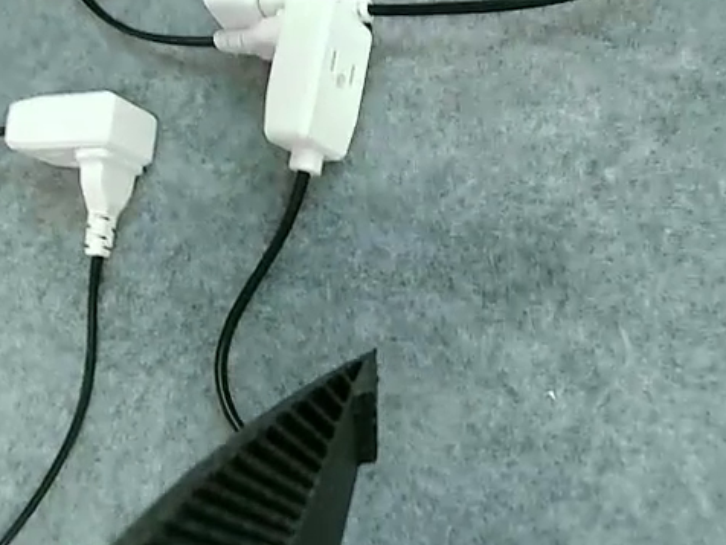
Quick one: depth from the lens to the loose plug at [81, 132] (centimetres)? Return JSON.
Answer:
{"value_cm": 24.9}
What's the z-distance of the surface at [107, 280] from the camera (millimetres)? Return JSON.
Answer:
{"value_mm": 264}
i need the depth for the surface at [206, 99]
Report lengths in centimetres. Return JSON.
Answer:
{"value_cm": 26.9}
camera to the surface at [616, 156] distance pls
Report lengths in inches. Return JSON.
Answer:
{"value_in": 8.2}
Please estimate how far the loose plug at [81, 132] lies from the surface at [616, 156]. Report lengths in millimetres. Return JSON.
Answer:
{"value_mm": 181}
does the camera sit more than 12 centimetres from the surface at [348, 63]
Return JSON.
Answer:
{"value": true}
